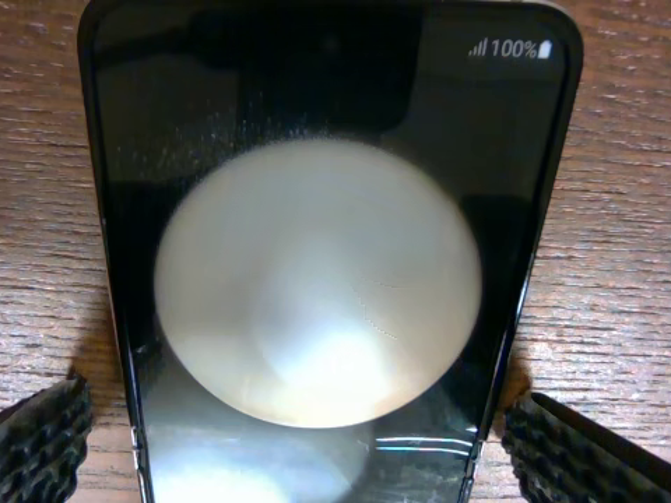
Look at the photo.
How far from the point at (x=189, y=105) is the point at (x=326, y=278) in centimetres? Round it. 4 cm
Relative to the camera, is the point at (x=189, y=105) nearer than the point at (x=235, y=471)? yes
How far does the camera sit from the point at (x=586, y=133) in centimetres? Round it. 8 cm
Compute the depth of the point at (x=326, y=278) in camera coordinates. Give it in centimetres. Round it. 8 cm
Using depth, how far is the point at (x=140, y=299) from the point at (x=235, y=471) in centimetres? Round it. 4 cm
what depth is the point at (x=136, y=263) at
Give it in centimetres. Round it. 8 cm
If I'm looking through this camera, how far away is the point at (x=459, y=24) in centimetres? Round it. 7 cm
